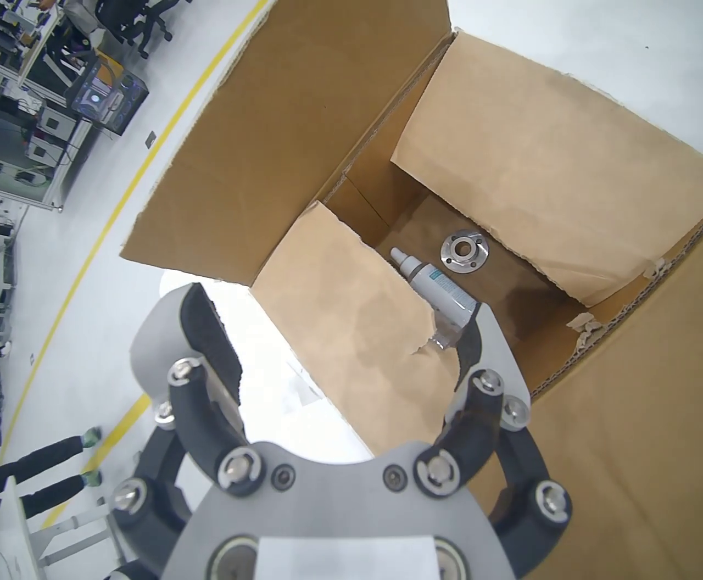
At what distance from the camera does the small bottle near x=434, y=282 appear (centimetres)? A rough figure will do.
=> 32 centimetres
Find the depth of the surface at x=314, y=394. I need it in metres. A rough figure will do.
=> 0.41 metres
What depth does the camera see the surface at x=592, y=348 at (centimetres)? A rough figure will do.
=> 16 centimetres
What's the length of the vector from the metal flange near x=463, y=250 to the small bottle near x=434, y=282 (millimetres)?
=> 67 millimetres
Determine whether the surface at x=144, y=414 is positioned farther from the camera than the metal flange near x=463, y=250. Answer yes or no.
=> yes
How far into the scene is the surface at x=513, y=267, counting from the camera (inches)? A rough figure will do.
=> 12 inches
